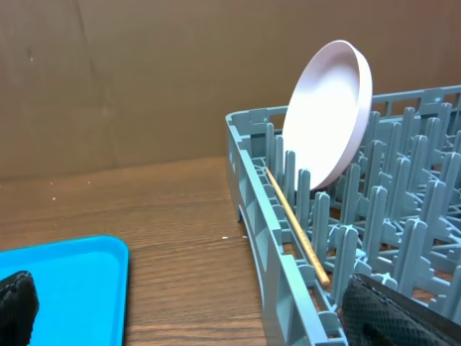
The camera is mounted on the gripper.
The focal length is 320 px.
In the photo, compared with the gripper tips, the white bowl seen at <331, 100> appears higher.
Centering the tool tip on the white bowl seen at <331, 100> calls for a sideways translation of 0.176 metres right.
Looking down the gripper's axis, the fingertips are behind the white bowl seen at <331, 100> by 0.331 metres.
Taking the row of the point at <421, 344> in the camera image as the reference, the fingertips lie above it.
